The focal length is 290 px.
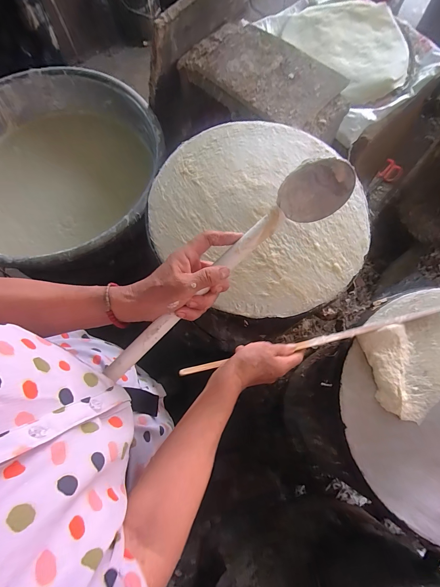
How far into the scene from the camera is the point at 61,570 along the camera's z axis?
0.546 ft

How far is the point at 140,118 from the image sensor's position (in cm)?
82.9

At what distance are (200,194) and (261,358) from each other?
309 mm

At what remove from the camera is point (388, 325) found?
0.44m

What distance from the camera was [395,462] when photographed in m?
0.38

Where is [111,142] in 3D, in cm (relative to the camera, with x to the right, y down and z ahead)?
(-31.8, -43.6, 91.2)

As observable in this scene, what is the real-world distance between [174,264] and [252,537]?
0.96 m

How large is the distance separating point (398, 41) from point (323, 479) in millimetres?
1264

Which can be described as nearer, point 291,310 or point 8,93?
point 291,310

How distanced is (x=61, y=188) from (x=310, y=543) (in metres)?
1.13

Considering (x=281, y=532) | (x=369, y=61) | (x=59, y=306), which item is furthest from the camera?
(x=369, y=61)

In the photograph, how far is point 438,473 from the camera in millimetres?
373

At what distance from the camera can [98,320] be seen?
33.9cm

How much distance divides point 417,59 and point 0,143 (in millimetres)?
1210

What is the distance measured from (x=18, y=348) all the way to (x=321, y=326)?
0.86 meters

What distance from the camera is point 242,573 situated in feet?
2.44

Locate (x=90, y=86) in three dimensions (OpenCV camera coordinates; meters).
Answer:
(-0.354, -0.560, 0.867)

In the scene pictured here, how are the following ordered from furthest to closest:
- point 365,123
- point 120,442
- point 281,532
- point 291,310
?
point 365,123 > point 281,532 > point 291,310 > point 120,442

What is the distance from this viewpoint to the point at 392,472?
37.9 centimetres

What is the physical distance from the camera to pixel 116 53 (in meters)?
1.93

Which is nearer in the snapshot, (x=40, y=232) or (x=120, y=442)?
(x=120, y=442)

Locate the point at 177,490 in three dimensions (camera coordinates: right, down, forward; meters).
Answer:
(-0.042, 0.198, 0.269)
